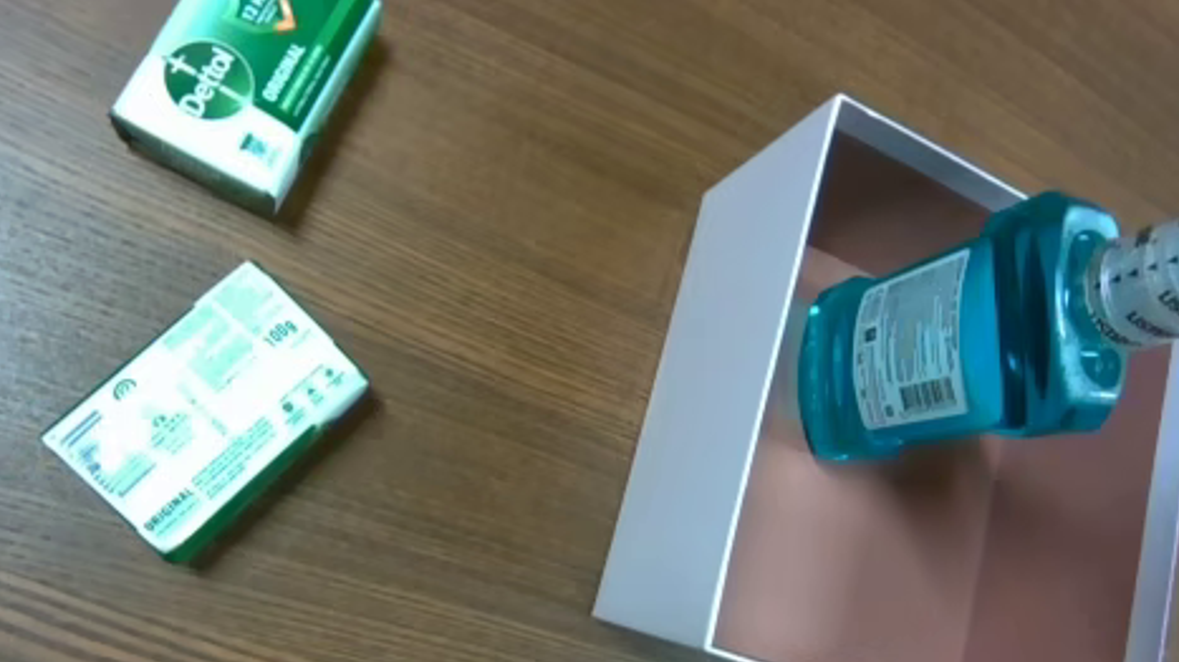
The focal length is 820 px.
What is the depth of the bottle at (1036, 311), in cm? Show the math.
Real size ≈ 7.4 cm
Edges: (1023, 203), (1052, 434)
Size in the image = sqrt((1052 - 1023)^2 + (434 - 203)^2) = 233 px
Distance = focal length * real size / size in the image = 820 * 7.4 / 233 = 26.0 cm
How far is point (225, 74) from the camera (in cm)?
26.9
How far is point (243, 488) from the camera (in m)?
0.260
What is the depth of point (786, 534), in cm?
35.6
